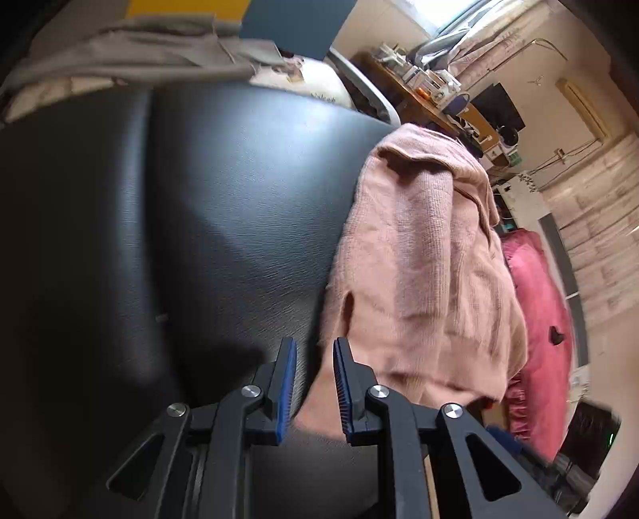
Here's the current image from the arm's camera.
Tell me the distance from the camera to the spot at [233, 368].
15.2 centimetres

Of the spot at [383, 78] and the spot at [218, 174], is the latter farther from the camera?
nope

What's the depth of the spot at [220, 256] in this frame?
18.0 centimetres

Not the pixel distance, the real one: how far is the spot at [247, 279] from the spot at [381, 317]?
11.3 centimetres

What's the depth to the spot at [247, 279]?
18.4 centimetres

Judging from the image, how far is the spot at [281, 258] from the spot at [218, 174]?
10.1 centimetres

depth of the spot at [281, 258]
20.5 centimetres

